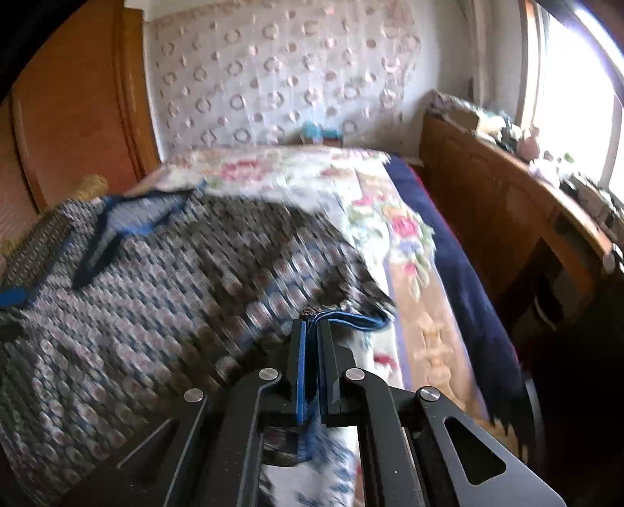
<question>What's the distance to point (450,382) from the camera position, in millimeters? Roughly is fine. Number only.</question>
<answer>374</answer>
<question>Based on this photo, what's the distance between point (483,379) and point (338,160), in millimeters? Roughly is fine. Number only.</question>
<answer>1090</answer>
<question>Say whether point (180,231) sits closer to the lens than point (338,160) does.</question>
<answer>Yep</answer>
